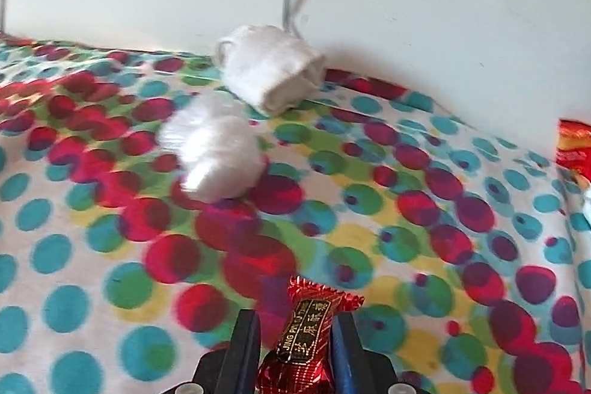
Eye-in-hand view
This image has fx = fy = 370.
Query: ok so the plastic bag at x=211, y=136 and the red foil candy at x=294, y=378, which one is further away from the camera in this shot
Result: the plastic bag
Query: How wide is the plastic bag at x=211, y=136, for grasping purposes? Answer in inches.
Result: ~1.6 in
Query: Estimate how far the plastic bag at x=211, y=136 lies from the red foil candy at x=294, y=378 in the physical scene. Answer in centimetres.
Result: ~12.0 cm
